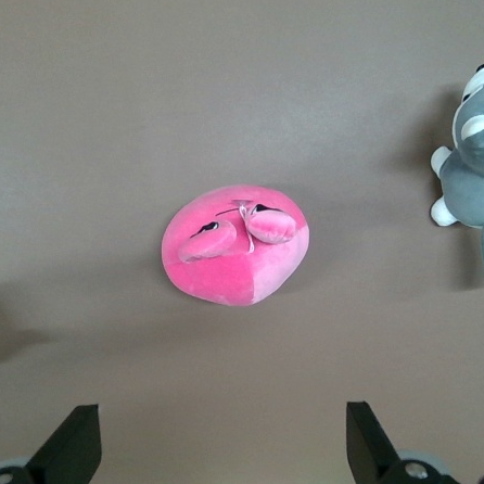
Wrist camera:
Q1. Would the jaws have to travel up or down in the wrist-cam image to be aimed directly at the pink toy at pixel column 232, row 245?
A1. Up, as the camera sees it.

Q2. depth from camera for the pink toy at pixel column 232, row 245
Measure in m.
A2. It's about 0.450 m away.

